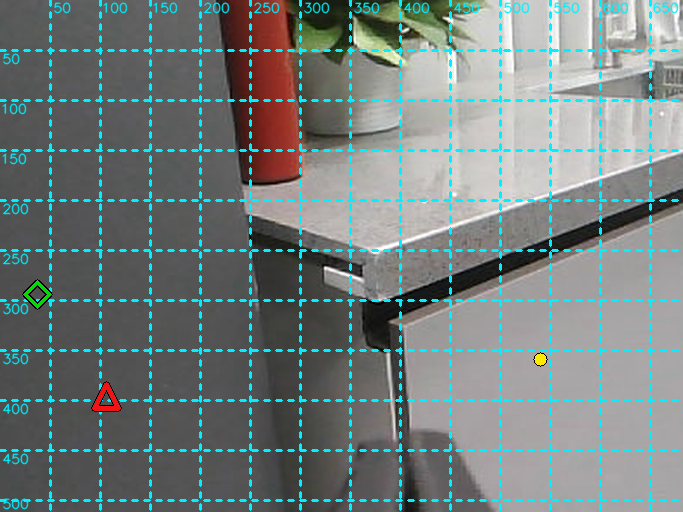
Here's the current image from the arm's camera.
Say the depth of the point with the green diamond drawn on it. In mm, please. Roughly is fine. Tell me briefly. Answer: Somewhere near 512 mm.
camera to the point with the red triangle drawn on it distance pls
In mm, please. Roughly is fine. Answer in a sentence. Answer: It's roughly 558 mm from the lens.
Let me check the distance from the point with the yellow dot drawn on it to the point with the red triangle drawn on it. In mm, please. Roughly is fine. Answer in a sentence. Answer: It's about 413 mm.
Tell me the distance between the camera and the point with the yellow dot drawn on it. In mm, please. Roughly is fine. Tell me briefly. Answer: 797 mm from the camera.
